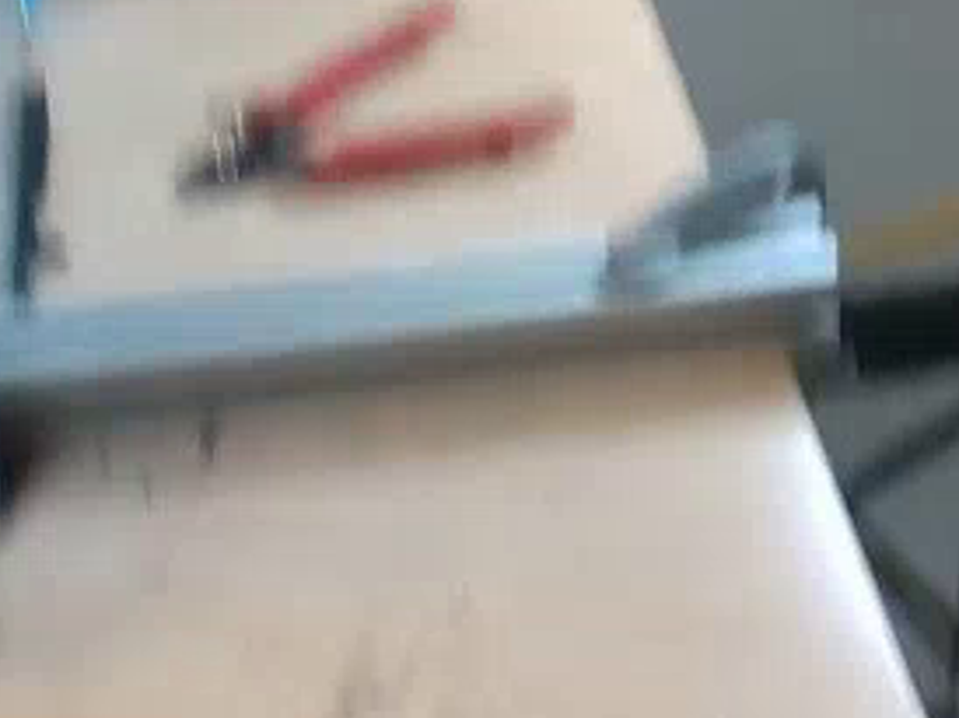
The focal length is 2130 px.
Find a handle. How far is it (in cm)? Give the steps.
Location: (495, 138)
Edge pixels: (299, 174), (571, 122)
Size in the image = sqrt((571 - 299)^2 + (174 - 122)^2) = 277 px
Actual size ≈ 9.6 cm
Distance from the camera = focal length * actual size / size in the image = 2130 * 9.6 / 277 = 73.8 cm
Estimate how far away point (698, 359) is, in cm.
62.6
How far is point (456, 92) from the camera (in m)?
0.76
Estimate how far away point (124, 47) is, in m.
0.80
